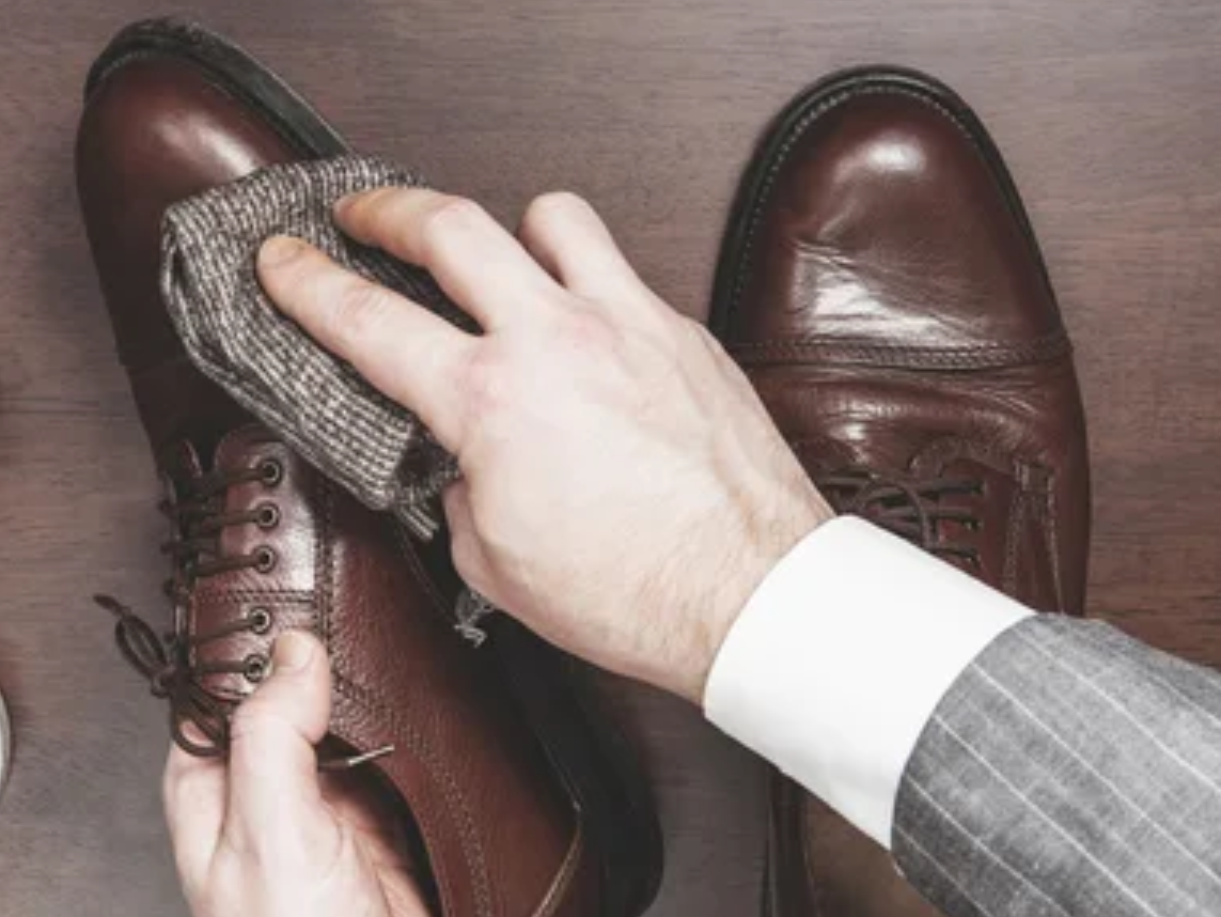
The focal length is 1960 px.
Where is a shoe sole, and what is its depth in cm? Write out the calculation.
Position in the image: (520, 649)
Opposite edges: (187, 20), (655, 892)
Apparent size = √((655 − 187)² + (892 − 20)²) = 990 px
Real size ≈ 32.0 cm
Distance = focal length × real size ÷ apparent size = 1960 × 32.0 ÷ 990 = 63.4 cm
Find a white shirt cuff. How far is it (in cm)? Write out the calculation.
Position in the image: (850, 662)
Opposite edges: (773, 761), (930, 556)
Apparent size = √((930 − 773)² + (761 − 556)²) = 258 px
Real size ≈ 6.4 cm
Distance = focal length × real size ÷ apparent size = 1960 × 6.4 ÷ 258 = 48.6 cm
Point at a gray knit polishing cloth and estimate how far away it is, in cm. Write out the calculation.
Position in the image: (283, 347)
Opposite edges: (222, 187), (421, 537)
Apparent size = √((421 − 222)² + (537 − 187)²) = 403 px
Real size ≈ 10.9 cm
Distance = focal length × real size ÷ apparent size = 1960 × 10.9 ÷ 403 = 53.0 cm
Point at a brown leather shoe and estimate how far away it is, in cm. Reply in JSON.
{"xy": [911, 453], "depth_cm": 65.4}
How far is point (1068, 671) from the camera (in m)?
0.46
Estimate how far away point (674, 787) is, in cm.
67.3
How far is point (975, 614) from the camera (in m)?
0.48
